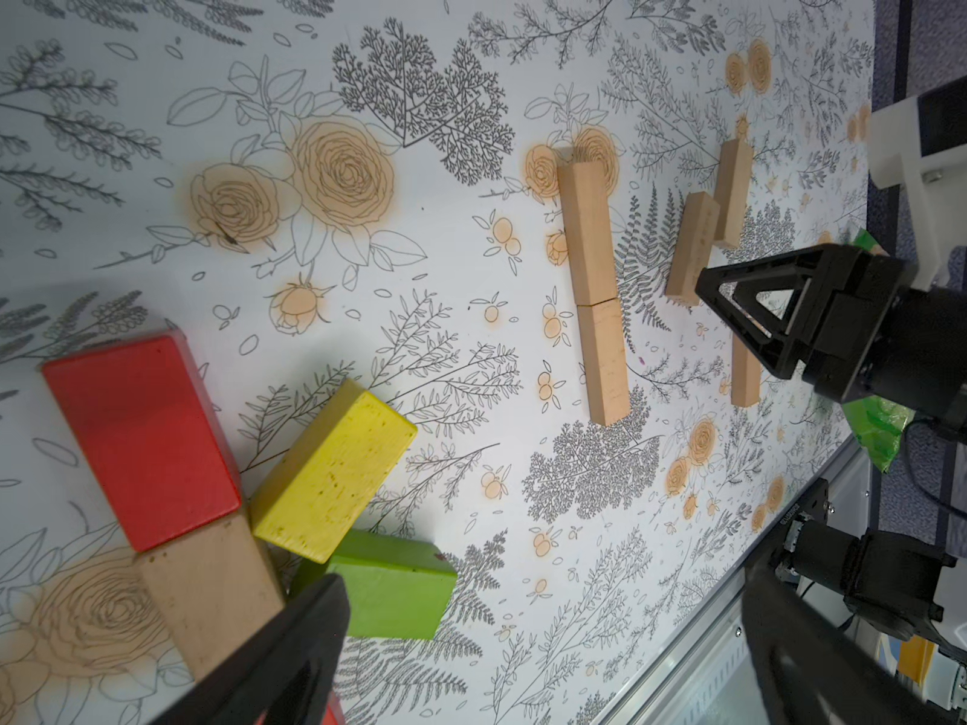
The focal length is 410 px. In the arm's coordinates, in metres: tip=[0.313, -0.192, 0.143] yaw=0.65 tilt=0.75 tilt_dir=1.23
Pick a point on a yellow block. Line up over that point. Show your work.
Yellow block: pixel (309, 502)
Where the gripper would land: (399, 472)
Gap right in the image ~ -0.034 m
Gap up in the image ~ -0.003 m
Image right, in the arm's axes = (cos(yaw), sin(yaw)) = (cos(0.65), sin(0.65)) = (0.796, 0.605)
Image up, in the arm's axes = (-sin(yaw), cos(yaw)) = (-0.605, 0.796)
Move = gap right * image right + gap up * image up = -0.034 * (0.796, 0.605) + (-0.003) * (-0.605, 0.796) = (-0.025, -0.023) m
New position = tip + move = (0.313, -0.192) + (-0.025, -0.023) = (0.288, -0.215) m
Length of the move = sqrt((-0.025)**2 + (-0.023)**2) = 0.034 m
Lined up to begin with (within 0.02 m)? 0.034 >= 0.02, so no
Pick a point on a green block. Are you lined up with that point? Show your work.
Green block: pixel (397, 575)
Where the gripper would land: (399, 472)
Gap right in the image ~ -0.002 m
Gap up in the image ~ -0.042 m
Image right, in the arm's axes = (cos(yaw), sin(yaw)) = (cos(0.65), sin(0.65)) = (0.796, 0.605)
Image up, in the arm's axes = (-sin(yaw), cos(yaw)) = (-0.605, 0.796)
Move = gap right * image right + gap up * image up = -0.002 * (0.796, 0.605) + (-0.042) * (-0.605, 0.796) = (0.024, -0.035) m
New position = tip + move = (0.313, -0.192) + (0.024, -0.035) = (0.337, -0.227) m
Length of the move = sqrt(0.024**2 + (-0.035)**2) = 0.042 m
Lined up (within 0.02 m)? 0.042 >= 0.02, so no
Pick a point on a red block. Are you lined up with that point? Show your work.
Red block: pixel (128, 388)
Where the gripper would land: (399, 472)
Gap right in the image ~ -0.078 m
Gap up in the image ~ 0.041 m
Image right, in the arm's axes = (cos(yaw), sin(yaw)) = (cos(0.65), sin(0.65)) = (0.796, 0.605)
Image up, in the arm's axes = (-sin(yaw), cos(yaw)) = (-0.605, 0.796)
Move = gap right * image right + gap up * image up = -0.078 * (0.796, 0.605) + 0.041 * (-0.605, 0.796) = (-0.087, -0.015) m
New position = tip + move = (0.313, -0.192) + (-0.087, -0.015) = (0.226, -0.207) m
Length of the move = sqrt((-0.087)**2 + (-0.015)**2) = 0.088 m
Lined up (within 0.02 m)? 0.088 >= 0.02, so no
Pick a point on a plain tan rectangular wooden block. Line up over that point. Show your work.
Plain tan rectangular wooden block: pixel (208, 575)
Where the gripper would land: (399, 472)
Gap right in the image ~ -0.064 m
Gap up in the image ~ -0.019 m
Image right, in the arm's axes = (cos(yaw), sin(yaw)) = (cos(0.65), sin(0.65)) = (0.796, 0.605)
Image up, in the arm's axes = (-sin(yaw), cos(yaw)) = (-0.605, 0.796)
Move = gap right * image right + gap up * image up = -0.064 * (0.796, 0.605) + (-0.019) * (-0.605, 0.796) = (-0.039, -0.054) m
New position = tip + move = (0.313, -0.192) + (-0.039, -0.054) = (0.274, -0.246) m
Length of the move = sqrt((-0.039)**2 + (-0.054)**2) = 0.067 m
Lined up to begin with (within 0.02 m)? 0.067 >= 0.02, so no
